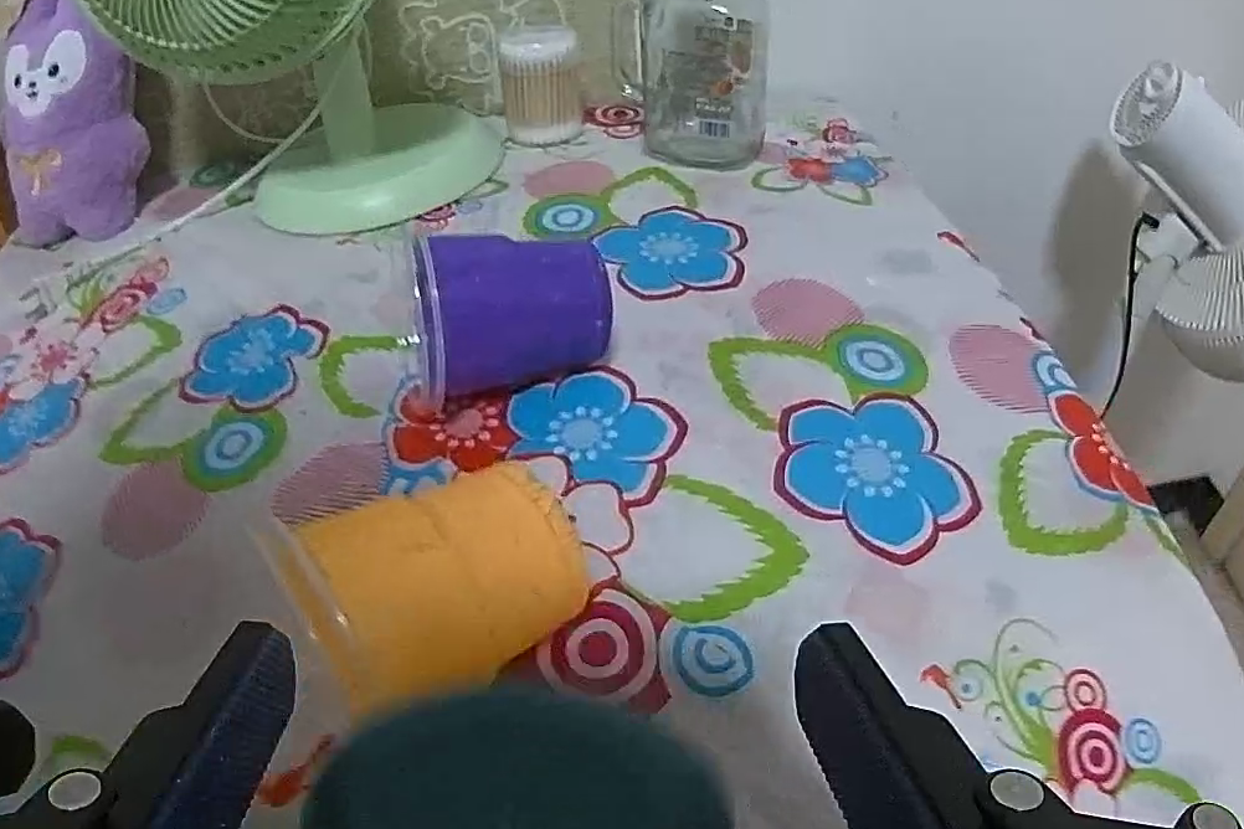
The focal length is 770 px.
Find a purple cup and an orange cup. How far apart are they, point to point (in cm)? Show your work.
Purple cup: at (519, 315), depth: about 28.7 cm
Orange cup: at (445, 588), depth: about 19.0 cm
Difference across the image: about 8.5 cm
Depth difference = 28.7 - 19.0 = 9.7 cm
Distance = sqrt(difference across the image^2 + depth difference^2) = sqrt(8.5^2 + 9.7^2) = 12.9 cm
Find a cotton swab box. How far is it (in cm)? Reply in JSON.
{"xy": [544, 86], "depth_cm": 48.5}
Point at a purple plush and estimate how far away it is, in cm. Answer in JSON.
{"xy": [72, 129], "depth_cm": 45.1}
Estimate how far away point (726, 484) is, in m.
0.276
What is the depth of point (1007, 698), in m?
0.198
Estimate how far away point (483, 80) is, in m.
0.556
